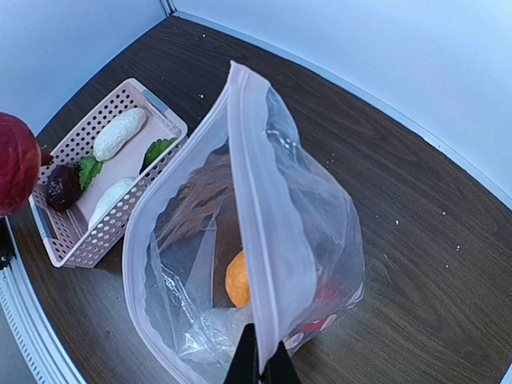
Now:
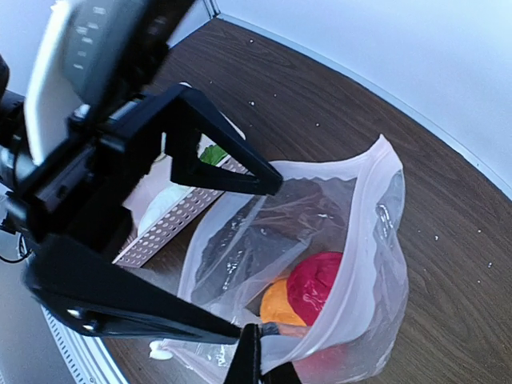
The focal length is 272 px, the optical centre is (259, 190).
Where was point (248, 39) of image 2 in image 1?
[201, 34]
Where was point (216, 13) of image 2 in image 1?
[172, 11]
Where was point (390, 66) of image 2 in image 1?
[341, 49]
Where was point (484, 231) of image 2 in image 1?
[449, 213]
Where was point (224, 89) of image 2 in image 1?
[174, 84]
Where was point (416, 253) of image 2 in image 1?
[375, 239]
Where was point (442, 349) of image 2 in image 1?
[411, 339]
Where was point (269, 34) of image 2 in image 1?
[221, 28]
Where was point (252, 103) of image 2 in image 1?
[201, 96]
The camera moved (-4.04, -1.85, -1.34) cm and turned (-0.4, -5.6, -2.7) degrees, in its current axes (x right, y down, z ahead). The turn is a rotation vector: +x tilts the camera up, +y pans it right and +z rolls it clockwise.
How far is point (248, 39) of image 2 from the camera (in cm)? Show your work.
Match in image 1: (201, 34)
Lens distortion: too large to triangulate
Depth by eye ≈ 60.6 cm
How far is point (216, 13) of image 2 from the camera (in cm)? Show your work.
Match in image 1: (172, 11)
Lens distortion: too large to triangulate
Depth by eye ≈ 69.7 cm
